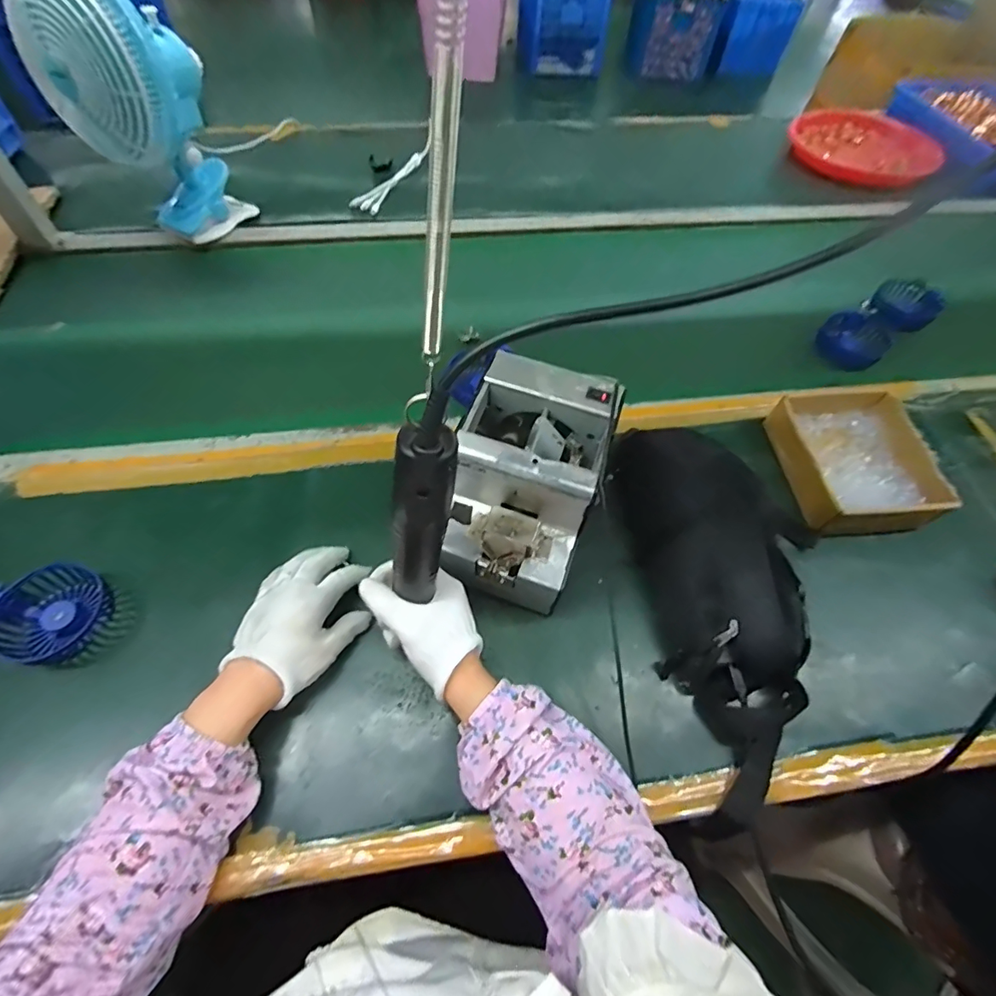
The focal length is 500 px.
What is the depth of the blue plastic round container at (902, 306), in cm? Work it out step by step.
Edges: (868, 305), (944, 305)
Physical span: about 11.2 cm
Apparent span = 944 - 868 = 76 px
Depth = focal length * physical span / apparent span = 500 * 11.2 / 76 = 73.7 cm
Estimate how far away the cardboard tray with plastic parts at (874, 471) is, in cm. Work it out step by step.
Edges: (764, 420), (960, 505)
Physical span: about 24.2 cm
Apparent span = sqrt((960 - 764)^2 + (505 - 420)^2) = 214 px
Depth = focal length * physical span / apparent span = 500 * 24.2 / 214 = 56.5 cm
